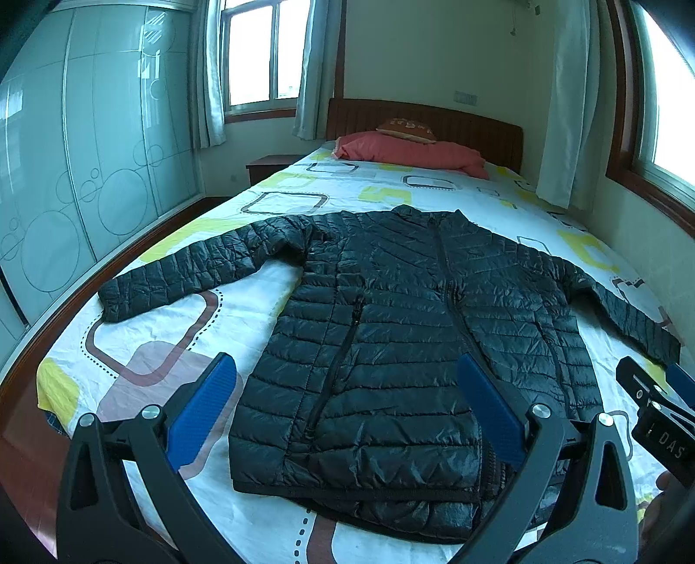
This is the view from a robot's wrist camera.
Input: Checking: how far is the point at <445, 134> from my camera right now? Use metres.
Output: The point at <445, 134> sits about 1.735 metres away.
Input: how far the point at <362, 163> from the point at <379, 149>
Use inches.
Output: Approximately 6.4 inches.
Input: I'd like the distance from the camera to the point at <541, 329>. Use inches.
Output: Roughly 14.2 inches from the viewpoint.
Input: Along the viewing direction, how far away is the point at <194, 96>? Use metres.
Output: Somewhere near 1.800 metres.
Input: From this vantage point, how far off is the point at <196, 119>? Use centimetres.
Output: About 193.5 centimetres from the camera.
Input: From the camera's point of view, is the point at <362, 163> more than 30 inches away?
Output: yes
